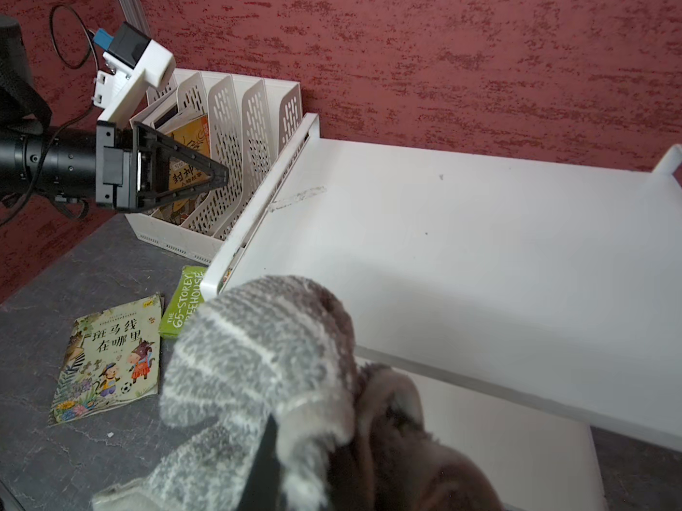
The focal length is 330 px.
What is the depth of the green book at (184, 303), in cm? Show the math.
Actual span ≈ 13.3 cm
Opposite edges: (171, 337), (200, 266)
Span in the image = √((200 − 171)² + (337 − 266)²) = 77 px
Depth = focal length × actual span / span in the image = 330 × 13.3 / 77 = 57.0 cm
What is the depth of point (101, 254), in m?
0.742
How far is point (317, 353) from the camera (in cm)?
7.2
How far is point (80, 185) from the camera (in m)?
0.274
